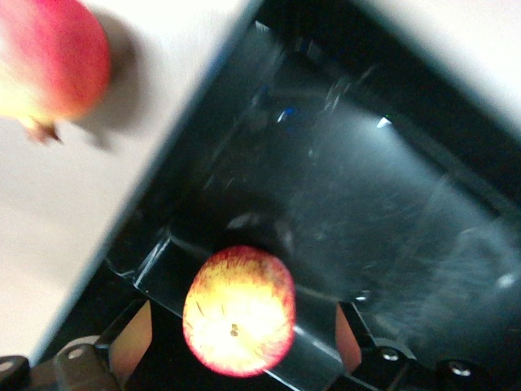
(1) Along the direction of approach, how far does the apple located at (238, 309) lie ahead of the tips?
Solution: about 0.008 m
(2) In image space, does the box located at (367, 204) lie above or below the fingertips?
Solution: above
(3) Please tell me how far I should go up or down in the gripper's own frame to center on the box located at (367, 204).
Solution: up: 0.054 m
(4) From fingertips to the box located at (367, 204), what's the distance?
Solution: about 0.113 m
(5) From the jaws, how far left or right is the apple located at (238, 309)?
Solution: left: 0.003 m
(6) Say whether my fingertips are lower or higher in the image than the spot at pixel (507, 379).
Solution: higher
